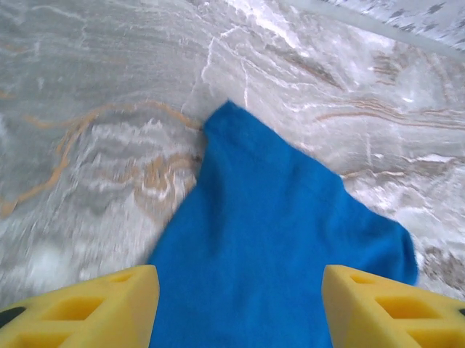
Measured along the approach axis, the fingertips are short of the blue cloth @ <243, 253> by 0.054 m.
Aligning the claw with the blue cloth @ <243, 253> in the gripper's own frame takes 0.002 m right and 0.035 m down.
